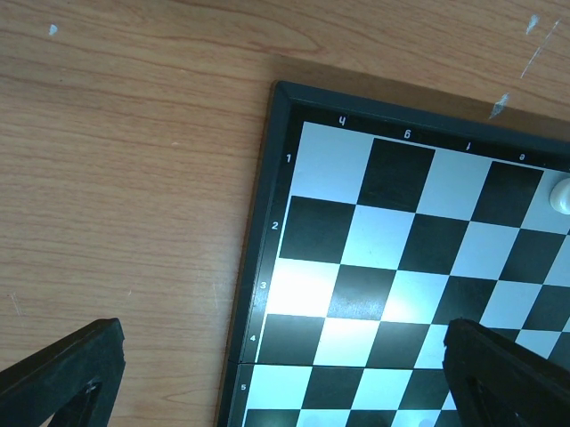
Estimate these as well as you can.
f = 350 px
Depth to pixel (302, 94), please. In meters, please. 0.144 m
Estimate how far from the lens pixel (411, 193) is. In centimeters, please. 16.7 cm
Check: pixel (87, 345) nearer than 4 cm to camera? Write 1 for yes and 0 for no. 0
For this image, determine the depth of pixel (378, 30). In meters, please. 0.155 m
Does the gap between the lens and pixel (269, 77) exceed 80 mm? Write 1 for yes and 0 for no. 1
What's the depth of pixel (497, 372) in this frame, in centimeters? 7.1 cm
